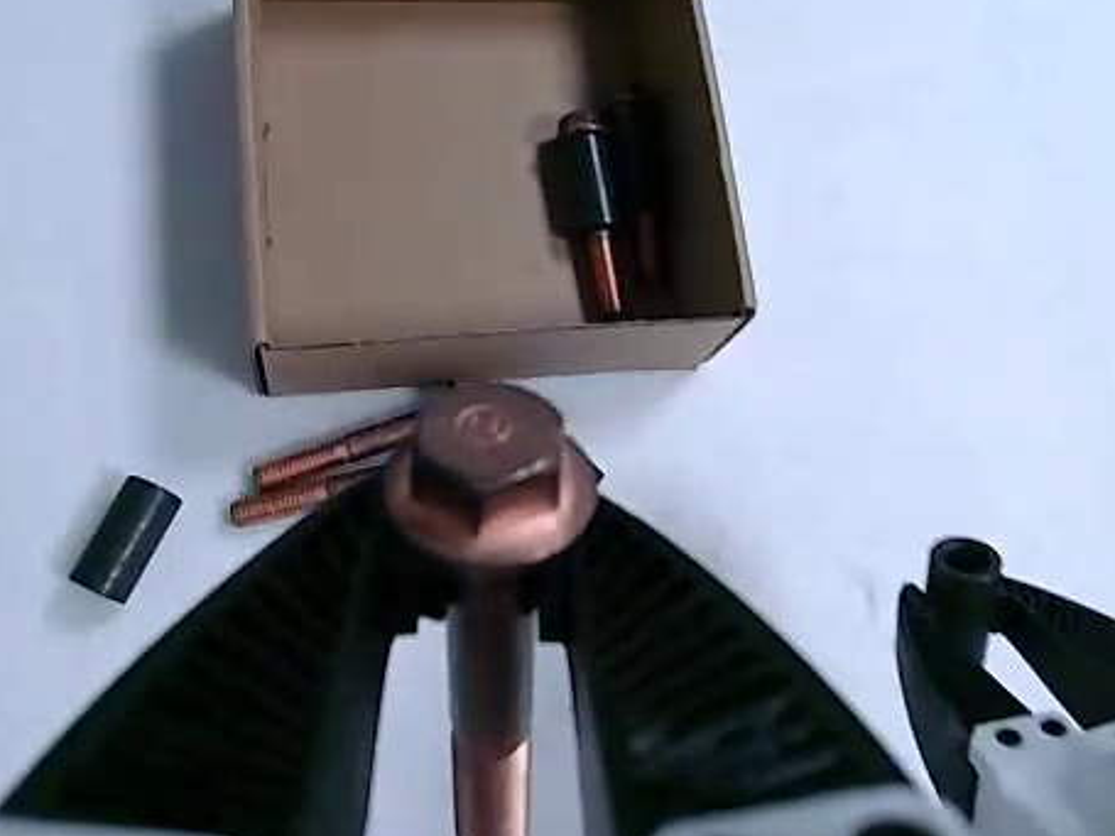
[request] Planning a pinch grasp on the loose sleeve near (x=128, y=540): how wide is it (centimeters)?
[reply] around 1.9 centimeters
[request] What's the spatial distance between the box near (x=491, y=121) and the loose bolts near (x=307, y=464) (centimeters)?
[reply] around 14.6 centimeters
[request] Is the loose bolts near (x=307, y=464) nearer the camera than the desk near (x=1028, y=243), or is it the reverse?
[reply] the loose bolts
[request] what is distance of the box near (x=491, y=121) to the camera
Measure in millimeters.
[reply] around 412 millimeters
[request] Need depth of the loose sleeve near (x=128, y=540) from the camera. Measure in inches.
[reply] around 12.8 inches
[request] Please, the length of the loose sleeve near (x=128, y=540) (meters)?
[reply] around 0.035 meters
